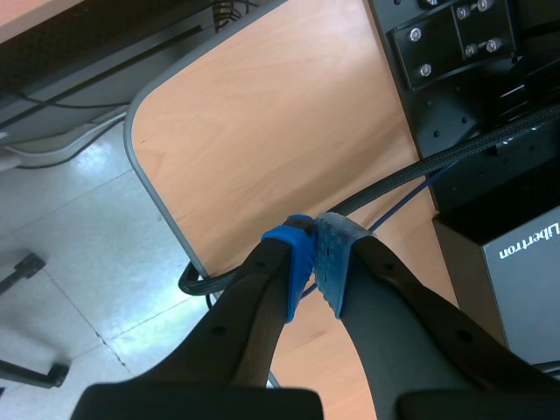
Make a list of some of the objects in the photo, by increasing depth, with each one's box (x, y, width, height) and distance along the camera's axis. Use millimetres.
1. black metal plate: [391, 0, 124, 90], 287 mm
2. black chair base: [0, 253, 69, 135], 1035 mm

